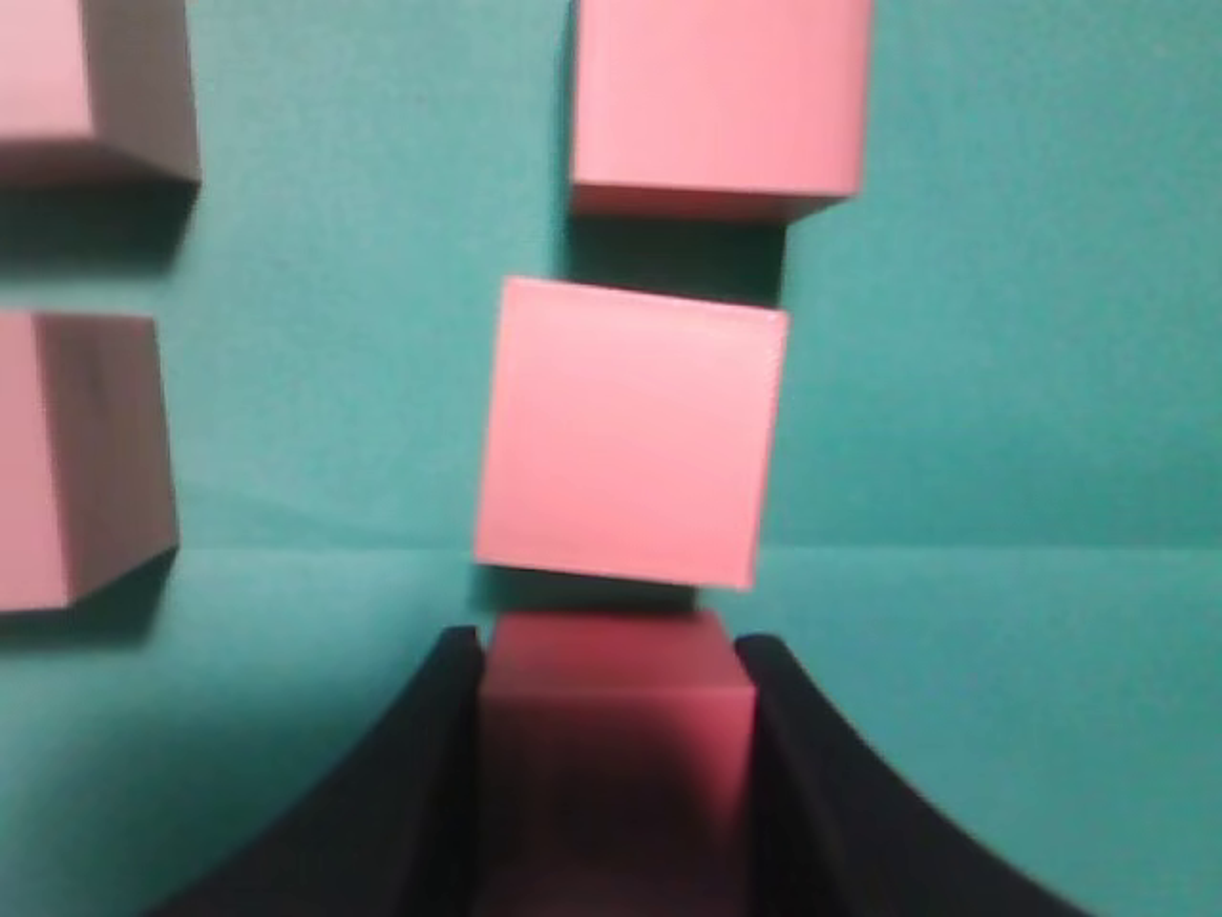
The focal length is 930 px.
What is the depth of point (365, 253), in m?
0.121
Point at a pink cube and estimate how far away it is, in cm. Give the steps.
Position in the image: (86, 488)
Edges: (88, 316), (88, 591)
Span in the image = 591 - 316 = 275 px
Physical span: about 2.9 cm
Depth = focal length * physical span / span in the image = 930 * 2.9 / 275 = 9.8 cm
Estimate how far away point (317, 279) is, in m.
0.121
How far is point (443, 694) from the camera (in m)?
0.099
